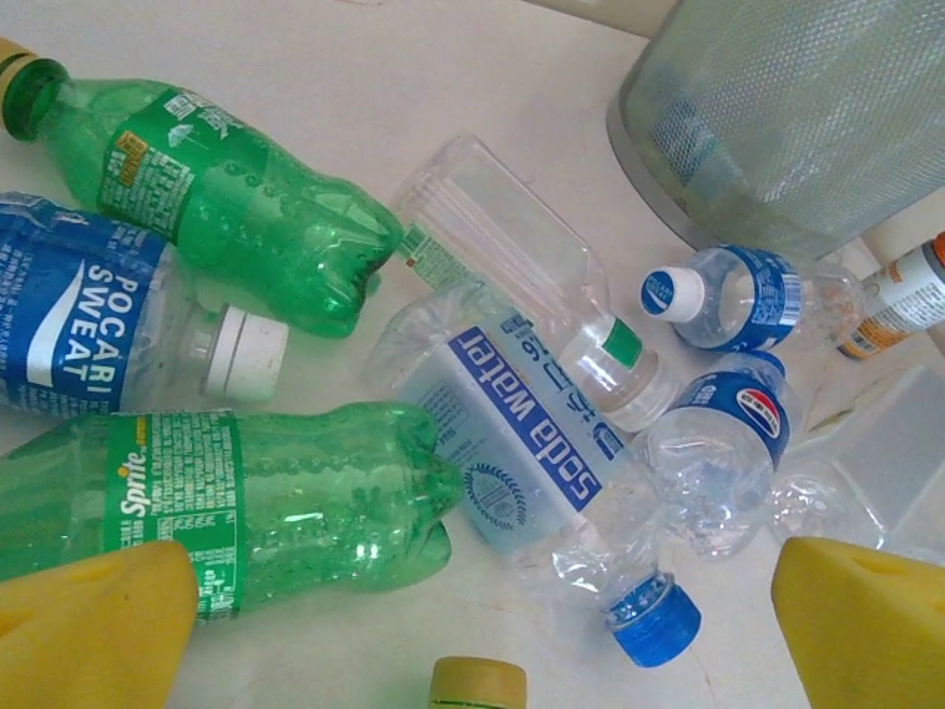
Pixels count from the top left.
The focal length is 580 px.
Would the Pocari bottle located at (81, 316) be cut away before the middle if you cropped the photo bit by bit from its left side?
yes
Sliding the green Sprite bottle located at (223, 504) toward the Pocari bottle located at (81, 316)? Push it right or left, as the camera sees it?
left
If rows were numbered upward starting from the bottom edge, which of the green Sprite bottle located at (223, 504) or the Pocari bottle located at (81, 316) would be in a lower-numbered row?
the green Sprite bottle
